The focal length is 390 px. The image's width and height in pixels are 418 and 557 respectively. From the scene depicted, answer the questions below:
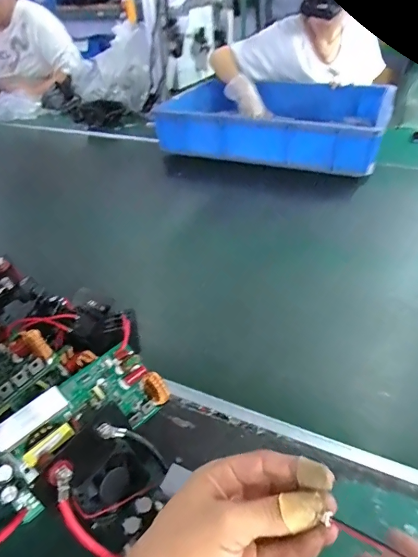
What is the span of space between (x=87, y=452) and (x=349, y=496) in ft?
0.87

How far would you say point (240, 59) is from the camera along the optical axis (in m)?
1.25

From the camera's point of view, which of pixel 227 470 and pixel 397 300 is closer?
pixel 227 470

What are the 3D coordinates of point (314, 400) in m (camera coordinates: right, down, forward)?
(0.371, 0.430, 1.359)

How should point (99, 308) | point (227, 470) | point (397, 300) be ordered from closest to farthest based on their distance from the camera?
point (227, 470) → point (99, 308) → point (397, 300)

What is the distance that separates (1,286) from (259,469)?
40.0 centimetres

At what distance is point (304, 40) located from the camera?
4.096 ft

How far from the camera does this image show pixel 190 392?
1.628ft

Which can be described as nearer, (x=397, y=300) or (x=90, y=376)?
(x=90, y=376)

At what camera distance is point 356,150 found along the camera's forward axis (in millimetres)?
905

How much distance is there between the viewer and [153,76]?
1.33 meters

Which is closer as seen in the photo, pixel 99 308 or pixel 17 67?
pixel 99 308

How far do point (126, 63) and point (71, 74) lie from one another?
21.4cm

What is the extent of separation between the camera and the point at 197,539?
0.22m

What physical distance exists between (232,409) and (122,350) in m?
0.16

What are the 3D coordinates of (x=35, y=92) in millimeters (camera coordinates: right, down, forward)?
(-669, -715, 1486)

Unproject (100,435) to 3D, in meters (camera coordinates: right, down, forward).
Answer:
(-0.103, 0.149, 0.366)

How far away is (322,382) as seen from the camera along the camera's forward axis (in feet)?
4.29

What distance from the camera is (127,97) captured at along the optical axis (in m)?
1.39

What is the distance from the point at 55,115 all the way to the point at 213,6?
0.85m

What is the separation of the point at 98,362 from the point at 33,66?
57.15 inches

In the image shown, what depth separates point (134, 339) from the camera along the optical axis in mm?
570

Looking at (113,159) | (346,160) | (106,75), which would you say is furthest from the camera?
(113,159)
